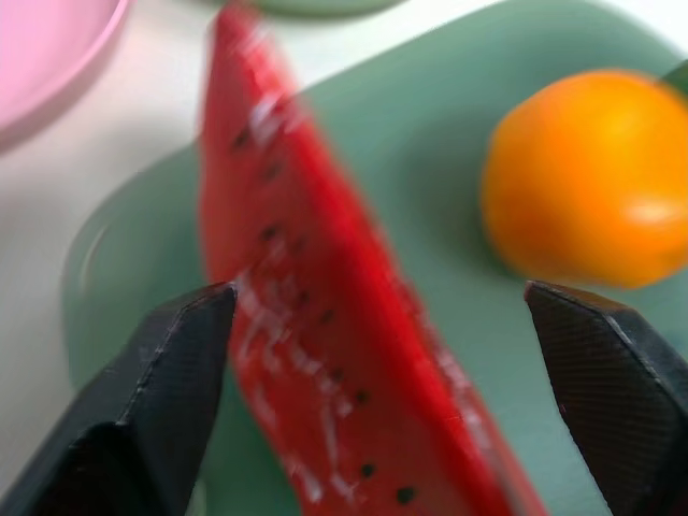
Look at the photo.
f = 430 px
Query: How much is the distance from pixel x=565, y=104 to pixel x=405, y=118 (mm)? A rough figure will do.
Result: 76
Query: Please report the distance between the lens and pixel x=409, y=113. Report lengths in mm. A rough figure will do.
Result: 200
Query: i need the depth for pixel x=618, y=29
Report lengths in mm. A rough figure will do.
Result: 240
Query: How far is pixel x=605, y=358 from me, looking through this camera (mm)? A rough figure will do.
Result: 71
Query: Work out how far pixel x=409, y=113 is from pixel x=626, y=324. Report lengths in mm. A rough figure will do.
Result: 154
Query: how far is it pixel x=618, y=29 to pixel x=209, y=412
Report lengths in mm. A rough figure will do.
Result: 292
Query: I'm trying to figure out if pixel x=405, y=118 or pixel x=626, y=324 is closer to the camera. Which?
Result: pixel x=626, y=324
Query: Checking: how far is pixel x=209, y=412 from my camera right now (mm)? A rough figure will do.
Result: 81
